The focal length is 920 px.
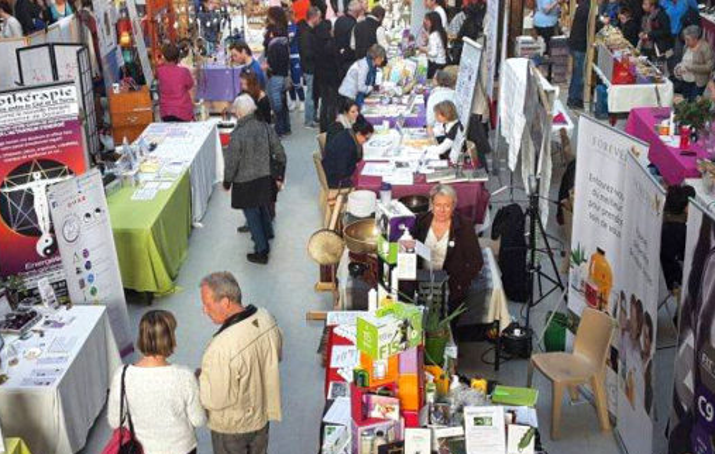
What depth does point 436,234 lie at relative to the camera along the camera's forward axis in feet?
18.2

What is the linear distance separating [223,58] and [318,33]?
186cm

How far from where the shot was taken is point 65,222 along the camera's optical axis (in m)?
5.53

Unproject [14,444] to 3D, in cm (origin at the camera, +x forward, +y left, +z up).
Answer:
(418, 156, -99)

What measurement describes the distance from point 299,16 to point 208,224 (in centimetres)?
612

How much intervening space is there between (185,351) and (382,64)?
454cm

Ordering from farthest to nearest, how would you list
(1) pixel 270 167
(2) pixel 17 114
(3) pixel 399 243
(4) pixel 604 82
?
(4) pixel 604 82
(1) pixel 270 167
(2) pixel 17 114
(3) pixel 399 243

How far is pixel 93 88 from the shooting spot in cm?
1090

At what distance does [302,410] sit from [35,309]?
1671 millimetres

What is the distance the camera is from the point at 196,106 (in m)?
11.0

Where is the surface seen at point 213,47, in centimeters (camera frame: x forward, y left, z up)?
(1245, 195, 244)

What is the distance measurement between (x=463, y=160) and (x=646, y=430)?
3.32 m

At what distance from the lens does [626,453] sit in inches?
196

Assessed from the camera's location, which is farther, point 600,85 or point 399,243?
point 600,85

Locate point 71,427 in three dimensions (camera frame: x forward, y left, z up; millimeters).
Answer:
(4797, 1496, -1051)

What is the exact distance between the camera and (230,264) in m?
7.54

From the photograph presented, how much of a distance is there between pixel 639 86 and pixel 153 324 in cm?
776

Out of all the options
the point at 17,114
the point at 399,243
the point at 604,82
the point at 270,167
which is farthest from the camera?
the point at 604,82

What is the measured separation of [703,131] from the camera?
25.1ft

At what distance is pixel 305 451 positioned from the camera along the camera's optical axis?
5.10 meters

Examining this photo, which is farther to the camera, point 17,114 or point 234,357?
point 17,114

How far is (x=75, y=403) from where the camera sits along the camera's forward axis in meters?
4.87

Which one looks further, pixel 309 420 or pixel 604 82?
pixel 604 82
